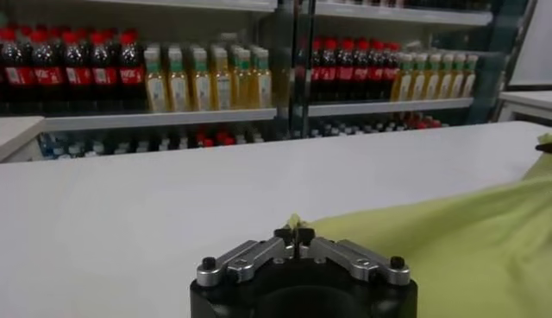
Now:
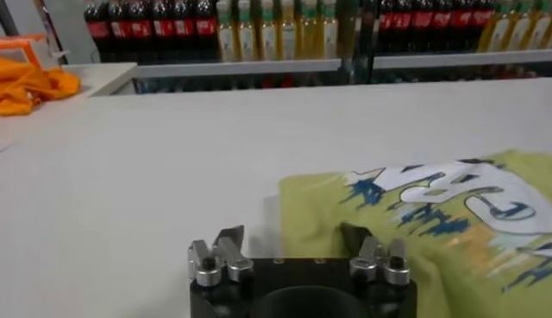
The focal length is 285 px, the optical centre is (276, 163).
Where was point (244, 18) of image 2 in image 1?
[176, 68]
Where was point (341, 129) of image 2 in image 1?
[310, 190]
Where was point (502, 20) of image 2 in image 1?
[405, 75]
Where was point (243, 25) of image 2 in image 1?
[175, 75]
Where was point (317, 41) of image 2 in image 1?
[253, 92]
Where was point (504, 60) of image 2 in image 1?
[410, 107]
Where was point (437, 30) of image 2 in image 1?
[358, 83]
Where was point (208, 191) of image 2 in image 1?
[174, 299]
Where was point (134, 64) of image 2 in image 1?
[42, 117]
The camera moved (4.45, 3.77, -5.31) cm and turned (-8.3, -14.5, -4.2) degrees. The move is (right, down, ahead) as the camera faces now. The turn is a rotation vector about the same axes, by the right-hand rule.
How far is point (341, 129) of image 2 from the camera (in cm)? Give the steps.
In image 1: (310, 190)
Lens distortion: small
Without the rotation = (310, 190) rotated by (8.3, 14.5, 4.2) degrees = (386, 154)
Shift in x = 386 − 341 = 45 px
Pixels from centre = 386 − 276 = 110 px
Depth = (focal length × move right − pixels from centre × move ahead) / shift = (285 × 4.45 − 110 × (-5.31)) / 45 = (1268.25 − (-584.1)) / 45 = 1852.35 / 45 = 41.2 cm
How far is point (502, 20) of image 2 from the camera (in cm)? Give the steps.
In image 1: (405, 75)
Lens distortion: small
Without the rotation = (405, 75) rotated by (8.3, 14.5, 4.2) degrees = (528, 22)
Shift in x = 528 − 502 = 26 px
Pixels from centre = 528 − 276 = 252 px
Depth = (focal length × move right − pixels from centre × move ahead) / shift = (285 × 4.45 − 252 × (-5.31)) / 26 = (1268.25 − (-1338.12)) / 26 = 2606.37 / 26 = 100.2 cm
